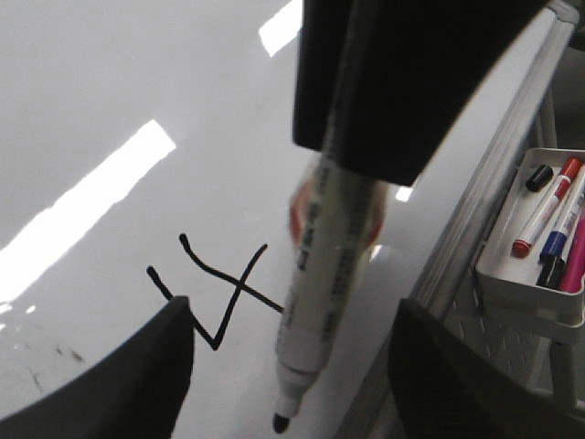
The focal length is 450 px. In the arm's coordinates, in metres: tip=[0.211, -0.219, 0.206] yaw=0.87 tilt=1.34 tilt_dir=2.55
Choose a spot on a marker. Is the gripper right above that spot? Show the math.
Marker: at (324, 302)
Spot straight below the gripper: (301, 345)
Error right in the image ≈ 0.010 m
Error up in the image ≈ 0.006 m
Image right, in the arm's axes = (cos(yaw), sin(yaw)) = (cos(0.87), sin(0.87)) = (0.645, 0.764)
Image up, in the arm's axes = (-sin(yaw), cos(yaw)) = (-0.764, 0.645)
Move = error right × image right + error up × image up = 0.010 × (0.645, 0.764) + 0.006 × (-0.764, 0.645) = (0.002, 0.012) m
Target = tip + move = (0.211, -0.219) + (0.002, 0.012) = (0.213, -0.207) m
Length of the move = √(0.002² + 0.012²) = 0.012 m
Lined up (within 0.02 m)? 0.012 < 0.02, so yes
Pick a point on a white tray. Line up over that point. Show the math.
White tray: at (508, 274)
Spot straight below the gripper: (301, 345)
Error right in the image ≈ 0.106 m
Error up in the image ≈ 0.229 m
Image right, in the arm's axes = (cos(yaw), sin(yaw)) = (cos(0.87), sin(0.87)) = (0.645, 0.764)
Image up, in the arm's axes = (-sin(yaw), cos(yaw)) = (-0.764, 0.645)
Move = error right × image right + error up × image up = 0.106 × (0.645, 0.764) + 0.229 × (-0.764, 0.645) = (-0.107, 0.229) m
Target = tip + move = (0.211, -0.219) + (-0.107, 0.229) = (0.104, 0.010) m
Length of the move = √((-0.107)² + 0.229²) = 0.253 m
Lined up before the move (within 0.02 m)? 0.253 ≥ 0.02, so no
